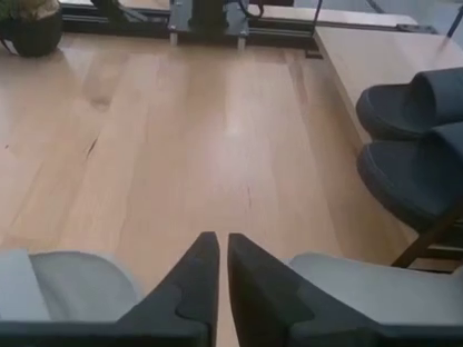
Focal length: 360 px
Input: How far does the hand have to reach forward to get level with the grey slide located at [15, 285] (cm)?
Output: 8.2 centimeters
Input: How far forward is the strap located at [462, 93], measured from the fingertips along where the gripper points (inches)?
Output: 8.8 inches
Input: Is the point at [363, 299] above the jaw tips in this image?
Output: no
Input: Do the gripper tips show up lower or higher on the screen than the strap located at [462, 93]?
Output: lower
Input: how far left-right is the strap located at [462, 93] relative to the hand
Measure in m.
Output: 0.226 meters to the right
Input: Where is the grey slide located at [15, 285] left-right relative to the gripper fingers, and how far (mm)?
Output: 110 millimeters to the left
